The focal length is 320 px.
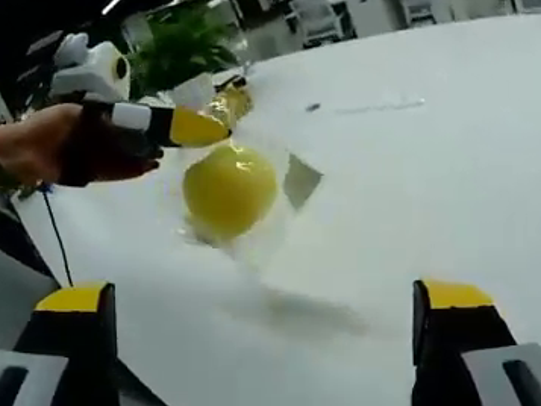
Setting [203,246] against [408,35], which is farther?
[408,35]

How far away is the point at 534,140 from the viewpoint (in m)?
0.31

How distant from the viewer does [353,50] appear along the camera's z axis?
960 millimetres

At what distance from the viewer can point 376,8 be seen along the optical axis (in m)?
2.59

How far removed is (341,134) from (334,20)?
3.12m

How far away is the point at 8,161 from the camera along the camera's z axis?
0.22m

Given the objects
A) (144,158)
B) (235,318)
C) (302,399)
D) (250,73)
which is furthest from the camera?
(250,73)

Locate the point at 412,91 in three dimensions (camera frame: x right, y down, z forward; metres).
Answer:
(0.284, -0.210, 0.559)

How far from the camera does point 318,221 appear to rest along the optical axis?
394 mm

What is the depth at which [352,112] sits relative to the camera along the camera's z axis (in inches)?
23.21

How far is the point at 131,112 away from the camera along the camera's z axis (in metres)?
0.24

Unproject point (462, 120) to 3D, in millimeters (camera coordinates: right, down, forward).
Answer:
(298, -115, 418)

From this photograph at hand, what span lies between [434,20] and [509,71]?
2594mm

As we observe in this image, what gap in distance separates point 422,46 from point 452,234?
698mm

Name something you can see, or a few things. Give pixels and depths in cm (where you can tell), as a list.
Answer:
- green plant [182,38]: 82.0 cm
- clear plastic bag [284,185]
- white table [503,167]: 31.3 cm
- round yellow silicone sample [229,190]: 26.3 cm

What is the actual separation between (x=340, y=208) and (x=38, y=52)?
6.74m

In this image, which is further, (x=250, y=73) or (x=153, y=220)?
(x=250, y=73)

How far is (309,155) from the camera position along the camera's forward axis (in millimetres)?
528
